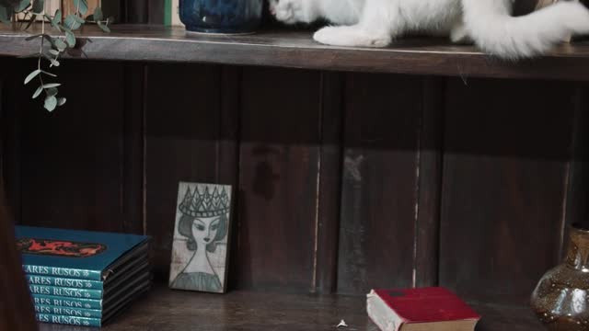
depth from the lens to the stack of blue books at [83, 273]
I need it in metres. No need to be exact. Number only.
2.28
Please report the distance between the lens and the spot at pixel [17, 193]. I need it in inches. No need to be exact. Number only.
100
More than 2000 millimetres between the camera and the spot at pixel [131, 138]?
yes
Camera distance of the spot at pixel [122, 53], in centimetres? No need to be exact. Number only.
212
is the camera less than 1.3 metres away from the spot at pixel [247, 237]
no
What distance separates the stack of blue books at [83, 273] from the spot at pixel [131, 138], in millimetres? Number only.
317
